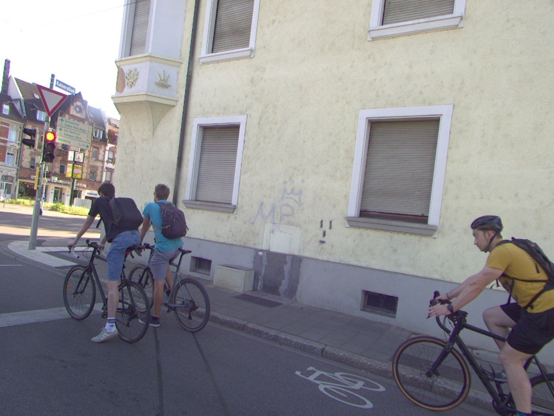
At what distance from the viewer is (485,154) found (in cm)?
599

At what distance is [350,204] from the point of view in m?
6.93

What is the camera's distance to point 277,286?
7373mm

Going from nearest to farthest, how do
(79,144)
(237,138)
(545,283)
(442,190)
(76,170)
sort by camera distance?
(545,283) → (442,190) → (237,138) → (79,144) → (76,170)

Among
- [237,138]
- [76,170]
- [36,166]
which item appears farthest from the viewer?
[36,166]

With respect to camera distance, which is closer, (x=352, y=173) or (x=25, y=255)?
(x=352, y=173)

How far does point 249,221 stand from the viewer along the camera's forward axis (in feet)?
26.1

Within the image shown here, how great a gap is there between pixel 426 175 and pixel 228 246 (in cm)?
416

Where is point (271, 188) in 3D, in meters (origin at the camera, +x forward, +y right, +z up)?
(7.74, -0.12, 0.38)

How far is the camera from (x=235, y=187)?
815cm

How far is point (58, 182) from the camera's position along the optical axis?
185ft

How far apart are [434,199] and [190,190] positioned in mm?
5300

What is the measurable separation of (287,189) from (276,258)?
1354 mm

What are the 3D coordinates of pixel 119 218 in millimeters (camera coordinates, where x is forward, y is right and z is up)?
(4166, -1799, -117)

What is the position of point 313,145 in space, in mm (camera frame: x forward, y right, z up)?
(7370, 698, 1172)

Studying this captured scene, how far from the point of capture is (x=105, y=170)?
65624mm

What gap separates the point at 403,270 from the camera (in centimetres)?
638

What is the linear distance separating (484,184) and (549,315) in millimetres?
3380

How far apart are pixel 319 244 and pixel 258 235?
1357 mm

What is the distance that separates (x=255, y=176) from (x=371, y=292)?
10.8ft

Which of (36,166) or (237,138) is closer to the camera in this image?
(237,138)

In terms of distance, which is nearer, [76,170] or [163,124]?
[163,124]

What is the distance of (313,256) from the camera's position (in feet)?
23.6
